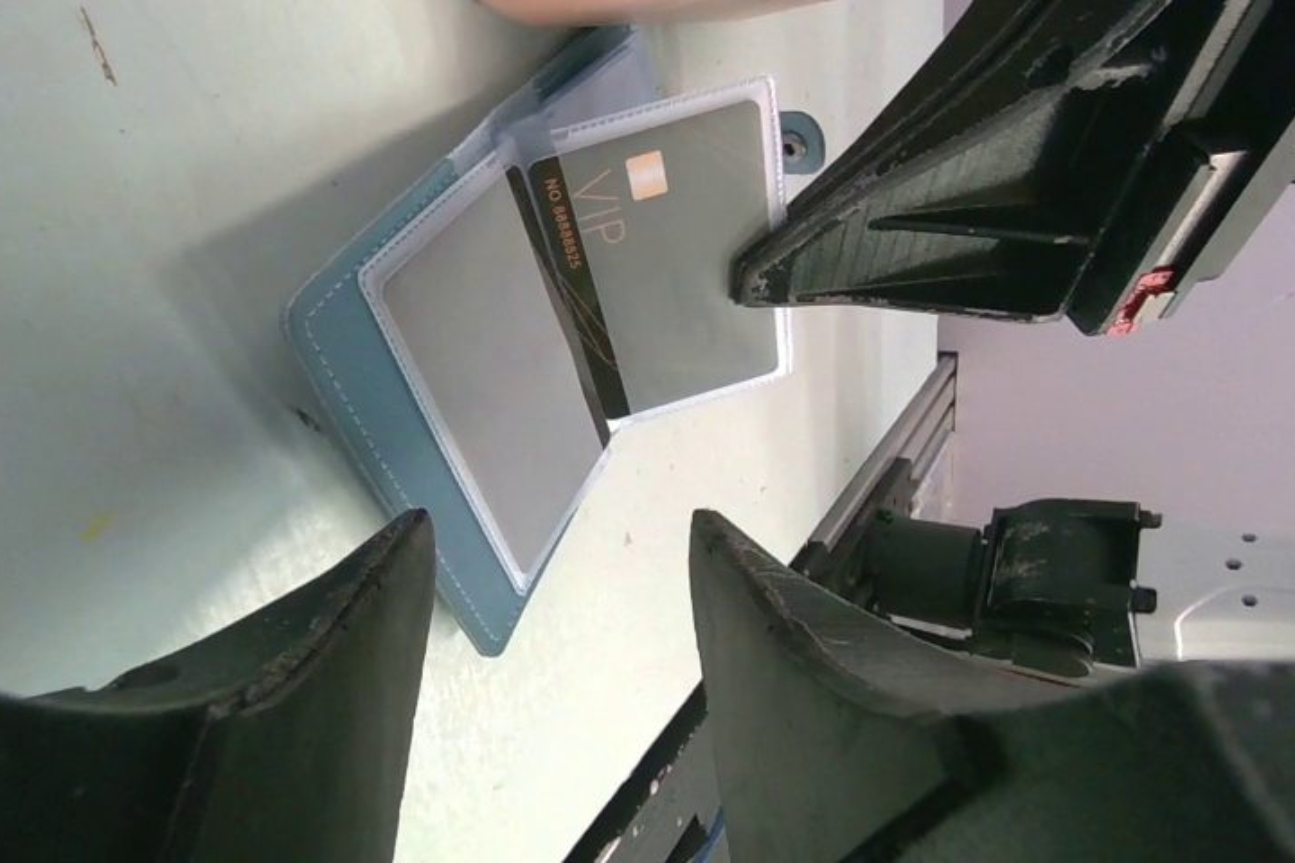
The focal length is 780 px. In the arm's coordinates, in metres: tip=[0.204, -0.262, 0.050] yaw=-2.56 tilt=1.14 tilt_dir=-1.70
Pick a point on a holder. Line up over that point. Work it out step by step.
Holder: pixel (342, 360)
Going straight down, the gripper lands at: (435, 505)
Error right in the image ≈ -0.024 m
Error up in the image ≈ 0.033 m
Image right, in the arm's axes = (cos(yaw), sin(yaw)) = (cos(-2.56), sin(-2.56)) = (-0.836, -0.549)
Image up, in the arm's axes = (-sin(yaw), cos(yaw)) = (0.549, -0.836)
Move = error right · image right + error up · image up = -0.024 · (-0.836, -0.549) + 0.033 · (0.549, -0.836) = (0.038, -0.014) m
Target = tip + move = (0.204, -0.262) + (0.038, -0.014) = (0.242, -0.276) m
Distance to move = √(0.038² + (-0.014)²) = 0.040 m
Already lined up (within 0.02 m)? 0.040 ≥ 0.02, so no
